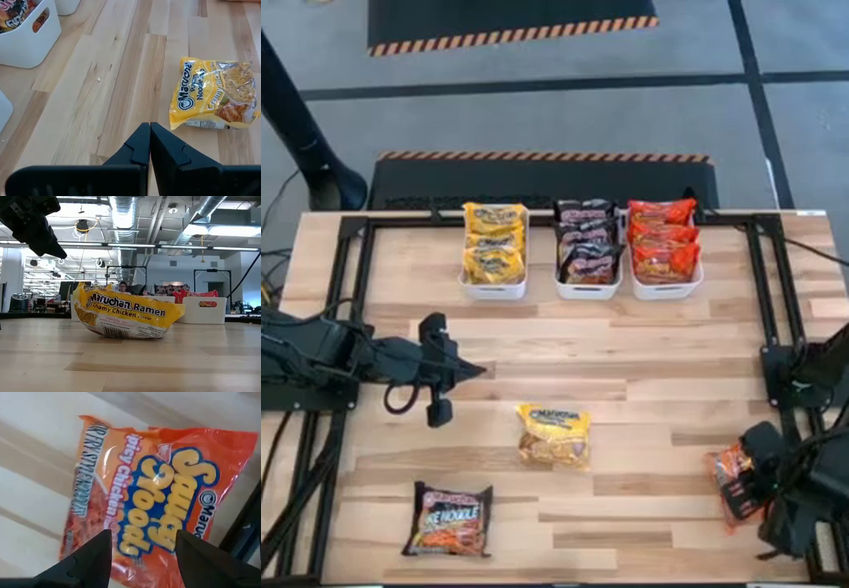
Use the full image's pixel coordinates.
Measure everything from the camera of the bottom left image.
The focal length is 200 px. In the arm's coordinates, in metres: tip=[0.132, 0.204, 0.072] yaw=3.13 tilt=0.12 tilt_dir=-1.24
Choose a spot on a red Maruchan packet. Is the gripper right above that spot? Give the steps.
Red Maruchan packet: pixel (157, 500)
Going straight down, the gripper lands at: (144, 517)
Gap right in the picture ≈ 0.009 m
Gap up in the picture ≈ 0.013 m
Picture right, in the arm's axes = (cos(yaw), sin(yaw)) = (cos(3.13), sin(3.13)) = (-1.000, 0.012)
Picture up, in the arm's axes = (-sin(yaw), cos(yaw)) = (-0.012, -1.000)
Move = gap right × picture right + gap up × picture up = 0.009 × (-1.000, 0.012) + 0.013 × (-0.012, -1.000) = (-0.009, -0.013) m
Target = tip + move = (0.132, 0.204) + (-0.009, -0.013) = (0.123, 0.191) m
Distance to move = √((-0.009)² + (-0.013)²) = 0.016 m
Lined up (within 0.02 m)? 0.016 < 0.02, so yes
